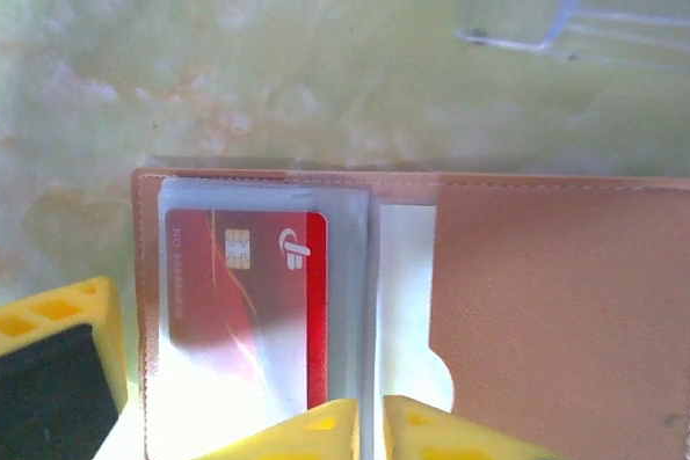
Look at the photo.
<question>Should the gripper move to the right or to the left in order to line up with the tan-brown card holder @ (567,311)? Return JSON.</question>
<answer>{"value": "right"}</answer>
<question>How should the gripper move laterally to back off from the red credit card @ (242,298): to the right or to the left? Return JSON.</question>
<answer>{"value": "right"}</answer>
